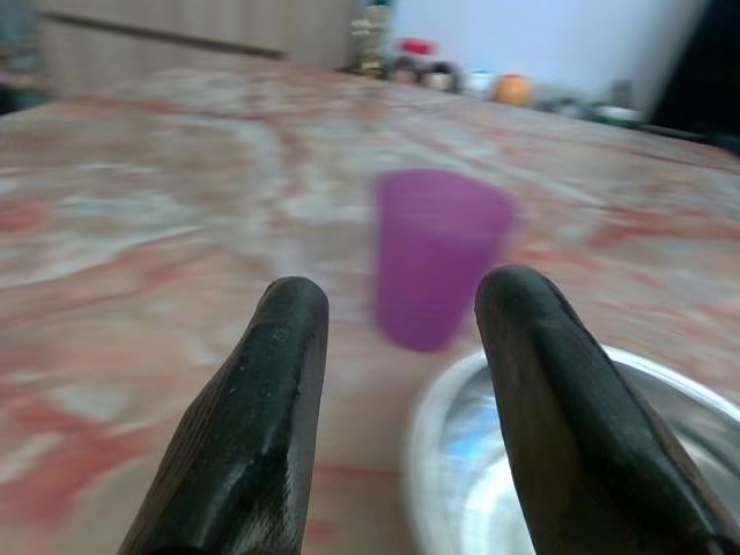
Input: Is it the case that the surface at 278,45 lies farther from the camera than the surface at 272,197? Answer yes or no.
Output: Yes.
Input: The surface at 707,315 is how far from the surface at 355,287? Answer in a sentence.
Output: The vector from the surface at 355,287 to the surface at 707,315 has a length of 250 mm.
Input: which is nearer, the surface at 387,95 or the surface at 707,315
Answer in a sentence.
Output: Comparing how far the surface at 387,95 and the surface at 707,315 are from the camera, the nearer is the surface at 707,315.
Input: Tell me how far into the scene the surface at 703,150 sits, measured from the camera. Answer in a sentence.
Output: The scene depth at the surface at 703,150 is 826 mm.
Input: Pick the nearer of the surface at 355,287 and the surface at 105,155. Answer in a sentence.
Output: Between the surface at 355,287 and the surface at 105,155, the one more in the foreground is the surface at 355,287.
Input: Find the real distance, not the image one, between the surface at 387,95 and the surface at 272,197. Answer in a sentence.
Output: Between the surface at 387,95 and the surface at 272,197, the distance is 485 mm.
